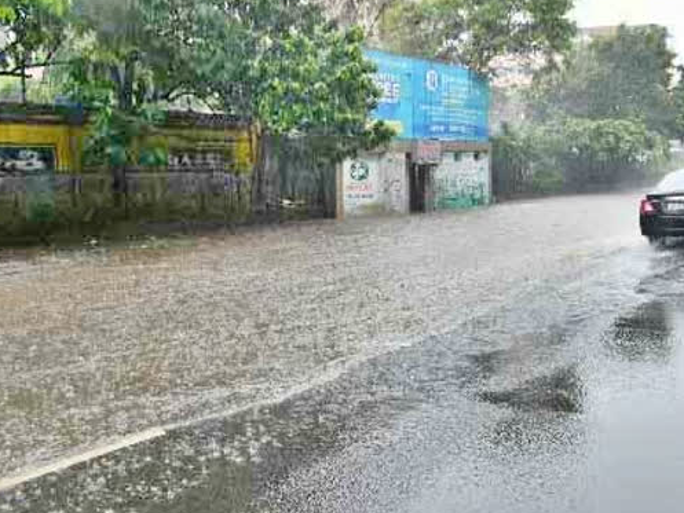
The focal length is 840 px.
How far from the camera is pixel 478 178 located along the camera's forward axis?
35.8 meters

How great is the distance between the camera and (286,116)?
72.6ft

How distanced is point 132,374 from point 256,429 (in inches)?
70.1

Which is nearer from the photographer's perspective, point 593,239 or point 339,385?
point 339,385

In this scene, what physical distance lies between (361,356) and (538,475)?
2826mm

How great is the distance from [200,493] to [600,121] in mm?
44998

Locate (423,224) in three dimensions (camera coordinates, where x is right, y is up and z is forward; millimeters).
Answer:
(2221, 873, 23214)

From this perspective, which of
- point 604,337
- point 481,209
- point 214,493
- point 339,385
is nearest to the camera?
point 214,493

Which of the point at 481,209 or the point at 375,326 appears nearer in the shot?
the point at 375,326

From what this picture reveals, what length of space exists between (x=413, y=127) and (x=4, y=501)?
2843 centimetres

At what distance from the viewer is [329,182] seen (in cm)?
2694

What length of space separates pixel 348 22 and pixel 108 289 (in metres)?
26.1

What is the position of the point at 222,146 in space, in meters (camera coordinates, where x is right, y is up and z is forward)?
(-3.43, 3.15, 23.87)

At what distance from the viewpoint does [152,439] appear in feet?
15.9

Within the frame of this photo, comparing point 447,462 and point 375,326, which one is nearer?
point 447,462

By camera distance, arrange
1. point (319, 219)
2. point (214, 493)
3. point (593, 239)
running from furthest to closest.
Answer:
1. point (319, 219)
2. point (593, 239)
3. point (214, 493)

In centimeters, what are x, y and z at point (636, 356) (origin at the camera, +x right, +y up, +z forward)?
(234, -80, 684)

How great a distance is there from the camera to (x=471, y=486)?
413 centimetres

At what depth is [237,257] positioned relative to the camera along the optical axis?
14.9m

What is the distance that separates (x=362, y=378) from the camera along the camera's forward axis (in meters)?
6.25

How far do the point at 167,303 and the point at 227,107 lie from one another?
45.0 feet

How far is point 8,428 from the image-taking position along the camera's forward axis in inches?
200

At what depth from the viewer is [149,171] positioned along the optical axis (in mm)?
20435
